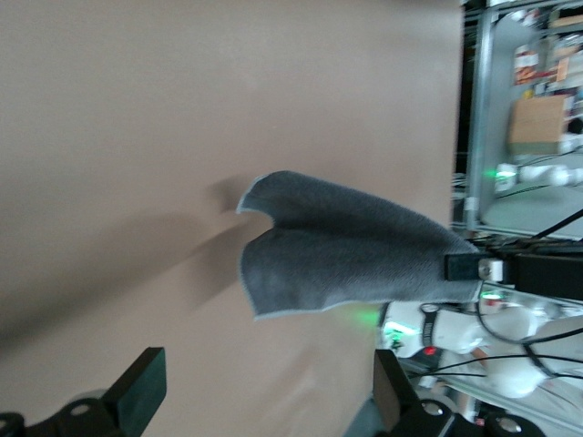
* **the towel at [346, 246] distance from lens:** 15.2in
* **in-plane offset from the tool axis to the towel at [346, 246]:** 2.6in right and 0.7in up
